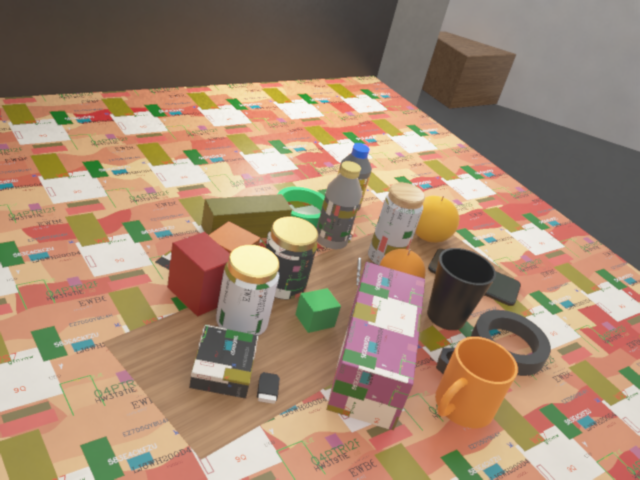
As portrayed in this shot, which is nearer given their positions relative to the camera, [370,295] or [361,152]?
[370,295]

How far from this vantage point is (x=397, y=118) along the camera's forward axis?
1602 mm

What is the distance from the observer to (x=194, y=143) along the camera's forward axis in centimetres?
130.7

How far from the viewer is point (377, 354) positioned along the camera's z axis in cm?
82.5

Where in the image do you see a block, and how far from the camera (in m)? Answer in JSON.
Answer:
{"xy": [245, 213], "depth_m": 1.062}

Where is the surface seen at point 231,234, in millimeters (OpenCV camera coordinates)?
(-128, -8, 1002)

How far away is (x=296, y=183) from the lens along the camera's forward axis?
126.9 cm

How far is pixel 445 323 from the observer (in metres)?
1.01

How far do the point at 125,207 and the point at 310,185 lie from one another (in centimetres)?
34.3

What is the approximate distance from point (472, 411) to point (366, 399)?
139mm

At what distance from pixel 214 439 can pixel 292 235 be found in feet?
0.98

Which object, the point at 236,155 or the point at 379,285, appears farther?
the point at 236,155

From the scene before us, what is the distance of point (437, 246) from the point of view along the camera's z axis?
3.933 ft

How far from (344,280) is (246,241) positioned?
0.17 m

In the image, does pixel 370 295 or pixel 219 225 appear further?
pixel 219 225

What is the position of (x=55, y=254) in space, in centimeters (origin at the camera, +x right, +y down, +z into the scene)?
(-37.0, 2.0, 97.2)

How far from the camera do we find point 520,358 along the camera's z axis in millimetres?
968

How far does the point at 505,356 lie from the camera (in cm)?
88.4
